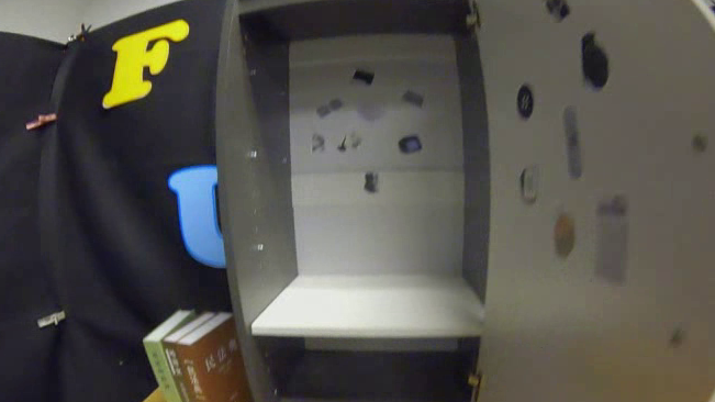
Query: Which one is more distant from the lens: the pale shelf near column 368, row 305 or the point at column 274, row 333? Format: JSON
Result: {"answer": "pale shelf near column 368, row 305"}
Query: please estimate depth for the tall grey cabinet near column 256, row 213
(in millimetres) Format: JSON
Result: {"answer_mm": 567}
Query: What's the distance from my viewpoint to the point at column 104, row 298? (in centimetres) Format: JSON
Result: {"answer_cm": 87.0}
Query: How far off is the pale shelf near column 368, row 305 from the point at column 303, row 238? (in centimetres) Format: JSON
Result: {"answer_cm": 27.3}
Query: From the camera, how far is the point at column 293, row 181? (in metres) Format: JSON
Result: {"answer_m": 0.769}
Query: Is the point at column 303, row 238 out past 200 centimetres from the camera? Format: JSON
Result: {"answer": false}
